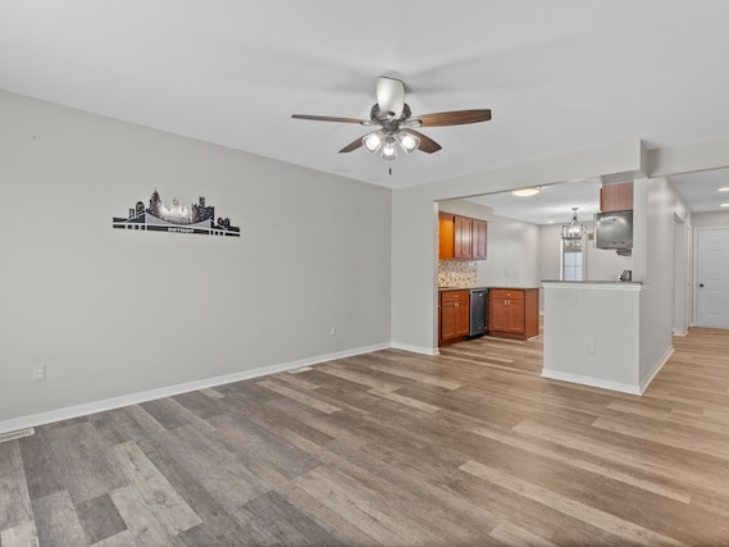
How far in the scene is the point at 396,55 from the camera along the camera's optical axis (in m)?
2.42

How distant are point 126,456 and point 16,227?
1983 mm

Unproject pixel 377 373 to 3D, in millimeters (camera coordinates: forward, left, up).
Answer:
(4627, -157, -1195)

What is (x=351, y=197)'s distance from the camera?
5.58m

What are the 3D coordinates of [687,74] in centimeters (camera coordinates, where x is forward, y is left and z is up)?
(259, -219, 135)

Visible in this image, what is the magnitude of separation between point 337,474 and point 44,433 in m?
2.33

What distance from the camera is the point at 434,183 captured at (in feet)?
18.4

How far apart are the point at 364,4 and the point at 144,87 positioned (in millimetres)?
1905

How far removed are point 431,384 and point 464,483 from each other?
1938 millimetres

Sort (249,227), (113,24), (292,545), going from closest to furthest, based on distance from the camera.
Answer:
1. (292,545)
2. (113,24)
3. (249,227)

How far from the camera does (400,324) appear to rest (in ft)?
20.0

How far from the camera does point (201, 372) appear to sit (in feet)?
13.4

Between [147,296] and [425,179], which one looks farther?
[425,179]

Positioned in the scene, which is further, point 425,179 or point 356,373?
point 425,179

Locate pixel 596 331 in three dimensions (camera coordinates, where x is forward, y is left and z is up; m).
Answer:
(4.13, -2.50, -0.62)

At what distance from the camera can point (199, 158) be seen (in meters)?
4.04

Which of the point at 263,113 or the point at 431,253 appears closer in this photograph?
the point at 263,113

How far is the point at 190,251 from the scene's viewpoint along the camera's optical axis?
3.98 metres

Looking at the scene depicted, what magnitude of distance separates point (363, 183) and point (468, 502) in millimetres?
4528

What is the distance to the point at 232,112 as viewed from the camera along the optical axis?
3.34 metres

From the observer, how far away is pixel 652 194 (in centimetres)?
433

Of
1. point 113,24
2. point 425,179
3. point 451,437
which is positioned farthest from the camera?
point 425,179

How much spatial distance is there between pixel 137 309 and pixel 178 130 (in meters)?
1.75
